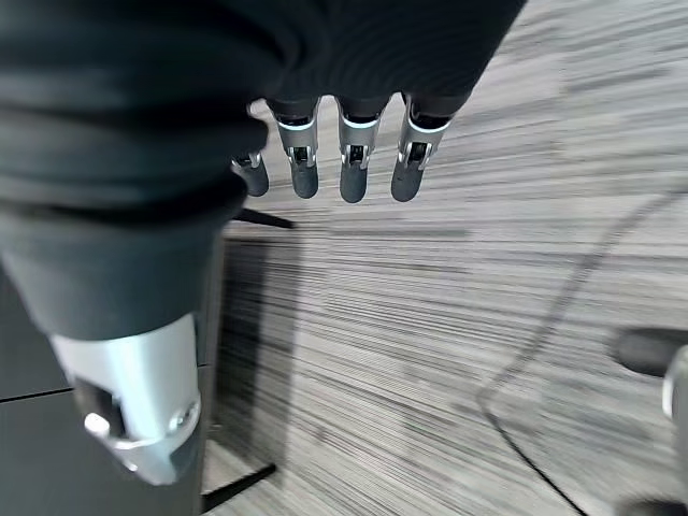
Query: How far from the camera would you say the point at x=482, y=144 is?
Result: Approx. 60.0 centimeters
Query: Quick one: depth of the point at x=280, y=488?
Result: Approx. 87.9 centimeters
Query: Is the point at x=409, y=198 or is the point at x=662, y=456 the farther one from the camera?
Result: The point at x=662, y=456
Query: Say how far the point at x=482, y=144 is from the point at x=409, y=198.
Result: Approx. 52.0 centimeters
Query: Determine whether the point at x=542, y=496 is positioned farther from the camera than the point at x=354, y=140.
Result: Yes
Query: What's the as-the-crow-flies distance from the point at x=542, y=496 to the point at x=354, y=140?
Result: Approx. 63.9 centimeters
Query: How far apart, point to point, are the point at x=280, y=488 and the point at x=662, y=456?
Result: Approx. 77.6 centimeters
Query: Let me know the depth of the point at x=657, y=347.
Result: Approx. 43.8 centimeters
